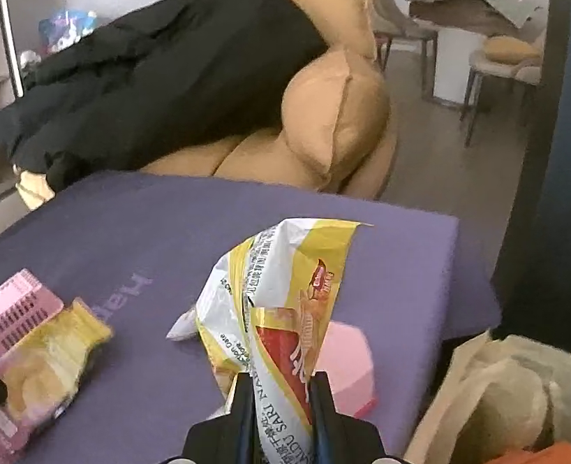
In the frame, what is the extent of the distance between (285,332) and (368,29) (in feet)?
3.391

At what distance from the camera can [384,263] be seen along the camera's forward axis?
0.368m

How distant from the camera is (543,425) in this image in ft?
0.870

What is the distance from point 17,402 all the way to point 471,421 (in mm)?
305

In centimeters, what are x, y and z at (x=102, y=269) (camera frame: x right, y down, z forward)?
(-17.9, 3.4, 39.5)

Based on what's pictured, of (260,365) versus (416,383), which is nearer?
(260,365)

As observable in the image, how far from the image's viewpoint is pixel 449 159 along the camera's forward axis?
6.524 ft

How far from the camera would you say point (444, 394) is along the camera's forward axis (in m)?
0.228

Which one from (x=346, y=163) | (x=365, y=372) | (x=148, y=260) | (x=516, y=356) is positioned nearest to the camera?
(x=365, y=372)

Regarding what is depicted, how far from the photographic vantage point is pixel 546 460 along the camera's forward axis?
0.208 metres

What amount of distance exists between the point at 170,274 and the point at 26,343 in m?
0.148

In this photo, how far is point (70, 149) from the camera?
0.605 meters

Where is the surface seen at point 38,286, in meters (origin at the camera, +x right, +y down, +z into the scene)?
(-0.206, 0.041, 0.318)

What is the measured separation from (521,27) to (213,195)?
90.06 inches

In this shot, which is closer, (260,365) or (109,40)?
(260,365)

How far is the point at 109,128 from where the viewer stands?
63.1cm

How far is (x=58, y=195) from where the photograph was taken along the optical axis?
0.566 m

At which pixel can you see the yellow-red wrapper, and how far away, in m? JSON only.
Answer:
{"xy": [278, 299], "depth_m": 0.106}
